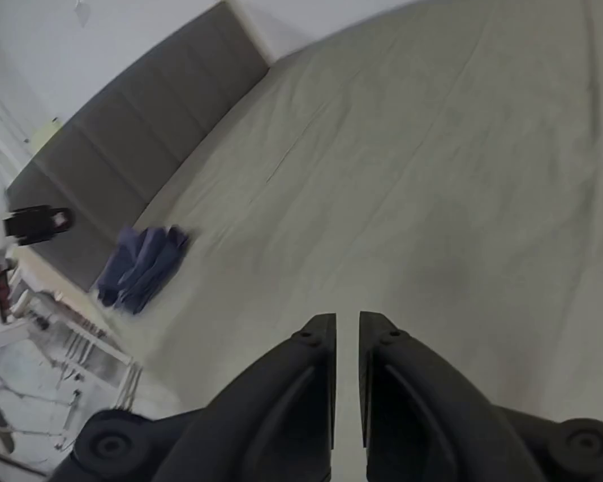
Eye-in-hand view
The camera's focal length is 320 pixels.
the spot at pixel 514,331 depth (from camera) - 20.4 cm
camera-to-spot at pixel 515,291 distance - 22.0 cm
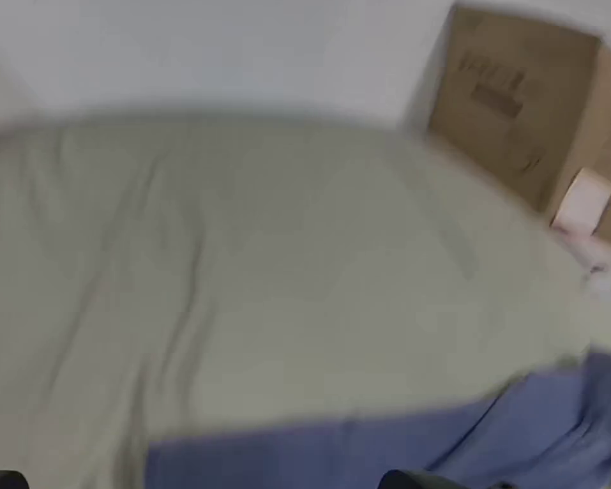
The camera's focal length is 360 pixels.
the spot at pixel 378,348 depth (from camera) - 34.6 cm
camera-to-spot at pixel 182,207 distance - 49.6 cm
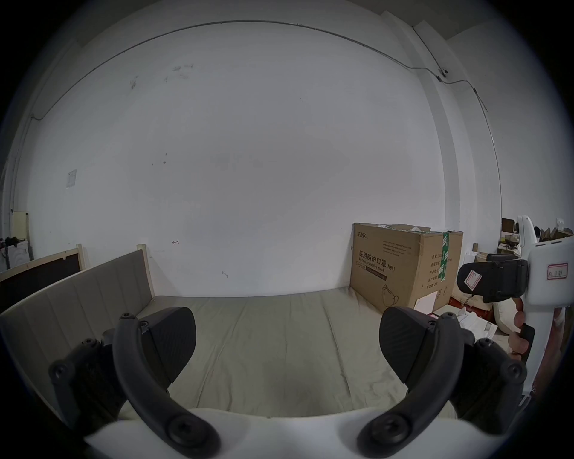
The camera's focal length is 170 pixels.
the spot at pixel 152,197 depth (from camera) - 91.0 cm
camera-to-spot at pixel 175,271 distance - 98.9 cm
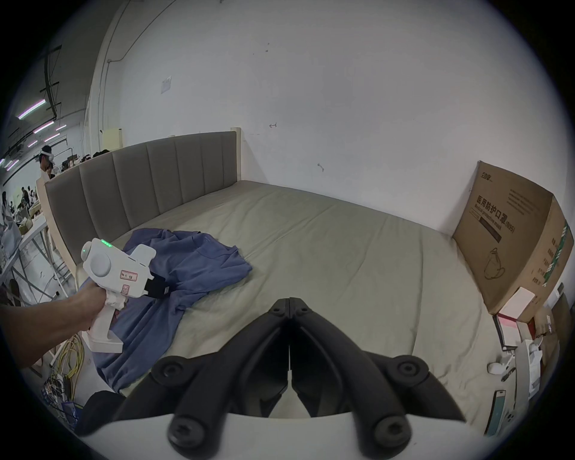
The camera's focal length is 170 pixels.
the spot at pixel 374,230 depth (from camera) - 68.3 cm
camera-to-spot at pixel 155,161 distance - 57.7 cm
